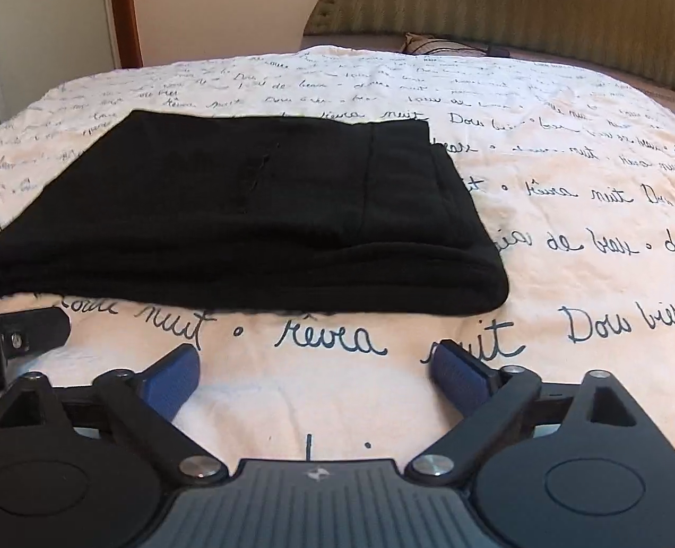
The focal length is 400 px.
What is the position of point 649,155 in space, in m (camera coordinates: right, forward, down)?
(0.328, 0.303, -0.118)

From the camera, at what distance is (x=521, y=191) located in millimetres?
242

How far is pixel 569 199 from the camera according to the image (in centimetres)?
23.6

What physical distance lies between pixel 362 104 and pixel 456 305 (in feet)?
0.958

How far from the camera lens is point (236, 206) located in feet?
0.636

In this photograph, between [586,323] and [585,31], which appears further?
[585,31]

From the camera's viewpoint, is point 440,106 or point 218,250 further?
point 440,106

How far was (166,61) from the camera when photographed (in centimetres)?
135.7

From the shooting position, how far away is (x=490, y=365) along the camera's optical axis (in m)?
0.145

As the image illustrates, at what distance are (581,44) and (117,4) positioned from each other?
73.66 inches

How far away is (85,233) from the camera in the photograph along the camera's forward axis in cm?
16.7

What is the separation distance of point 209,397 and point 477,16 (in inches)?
60.05

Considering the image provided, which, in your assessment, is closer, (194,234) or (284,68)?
(194,234)

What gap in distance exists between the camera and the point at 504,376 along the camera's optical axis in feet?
0.309

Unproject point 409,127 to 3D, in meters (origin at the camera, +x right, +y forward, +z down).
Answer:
(0.051, 0.257, -0.101)

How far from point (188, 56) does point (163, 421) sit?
1.668m

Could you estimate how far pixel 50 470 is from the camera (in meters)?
0.046

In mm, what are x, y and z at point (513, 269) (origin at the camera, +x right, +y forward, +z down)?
(87, 181, -2)

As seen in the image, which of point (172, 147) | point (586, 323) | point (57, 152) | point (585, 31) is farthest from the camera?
point (585, 31)

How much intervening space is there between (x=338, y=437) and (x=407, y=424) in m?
0.024

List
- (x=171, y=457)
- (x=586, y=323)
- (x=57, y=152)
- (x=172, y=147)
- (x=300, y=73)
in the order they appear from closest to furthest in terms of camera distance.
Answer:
1. (x=171, y=457)
2. (x=586, y=323)
3. (x=172, y=147)
4. (x=57, y=152)
5. (x=300, y=73)

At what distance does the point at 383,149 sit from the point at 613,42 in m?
1.661

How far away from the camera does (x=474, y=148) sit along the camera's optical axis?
0.294 metres
